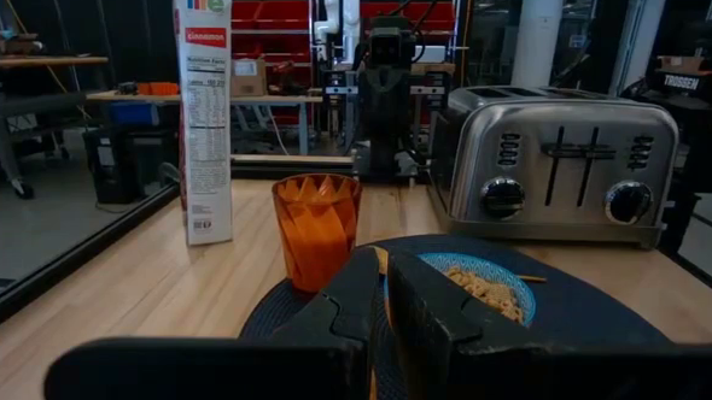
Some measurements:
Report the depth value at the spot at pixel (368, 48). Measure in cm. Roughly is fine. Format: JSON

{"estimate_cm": 58}

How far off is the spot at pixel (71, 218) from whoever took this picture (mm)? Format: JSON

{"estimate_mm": 2728}

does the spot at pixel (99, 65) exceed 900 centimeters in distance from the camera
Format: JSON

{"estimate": false}

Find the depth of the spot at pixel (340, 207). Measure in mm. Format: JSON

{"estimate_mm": 372}

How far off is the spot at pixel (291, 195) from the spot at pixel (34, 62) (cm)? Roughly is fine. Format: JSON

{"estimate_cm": 392}

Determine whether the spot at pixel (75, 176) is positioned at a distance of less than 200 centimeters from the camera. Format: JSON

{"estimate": false}

